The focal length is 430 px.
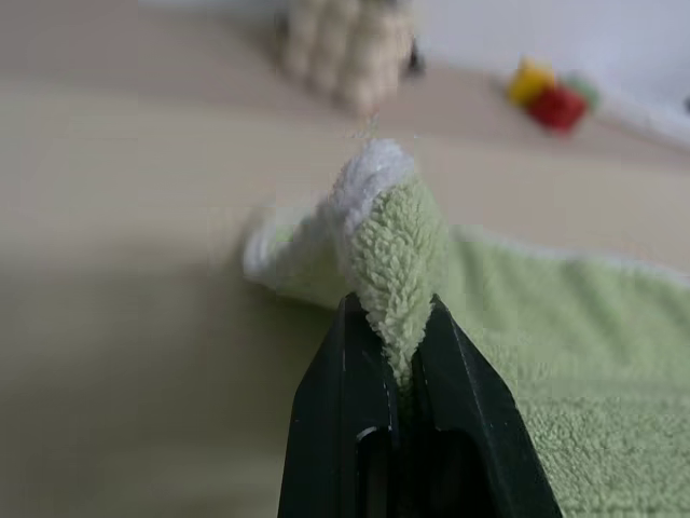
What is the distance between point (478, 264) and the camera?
0.699 ft

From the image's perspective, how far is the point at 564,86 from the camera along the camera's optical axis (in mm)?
458

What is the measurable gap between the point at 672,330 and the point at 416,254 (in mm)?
220

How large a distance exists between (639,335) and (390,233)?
0.200 meters

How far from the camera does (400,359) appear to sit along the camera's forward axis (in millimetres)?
66

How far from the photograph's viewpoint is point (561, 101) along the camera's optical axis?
44.6 cm

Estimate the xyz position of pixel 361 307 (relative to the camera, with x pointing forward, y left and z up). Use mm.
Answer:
(72, -3, -8)

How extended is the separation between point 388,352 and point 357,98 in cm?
31.7

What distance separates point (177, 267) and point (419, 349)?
0.136 meters

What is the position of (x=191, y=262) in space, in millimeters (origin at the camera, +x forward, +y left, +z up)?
(179, 65, 0)

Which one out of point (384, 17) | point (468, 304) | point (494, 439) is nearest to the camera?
point (494, 439)

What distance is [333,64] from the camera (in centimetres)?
33.6

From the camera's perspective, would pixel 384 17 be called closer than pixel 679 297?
No

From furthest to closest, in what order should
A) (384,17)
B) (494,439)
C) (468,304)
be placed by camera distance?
(384,17) → (468,304) → (494,439)

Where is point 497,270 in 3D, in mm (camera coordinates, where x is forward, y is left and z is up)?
(215, -77, -4)

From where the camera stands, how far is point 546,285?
0.220 metres

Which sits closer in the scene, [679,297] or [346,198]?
[346,198]

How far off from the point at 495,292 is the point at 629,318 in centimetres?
7.7

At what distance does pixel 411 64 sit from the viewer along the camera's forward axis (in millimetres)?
465

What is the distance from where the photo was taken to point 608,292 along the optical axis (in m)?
0.227

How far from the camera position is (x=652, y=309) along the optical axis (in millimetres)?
226

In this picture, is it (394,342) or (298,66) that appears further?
(298,66)
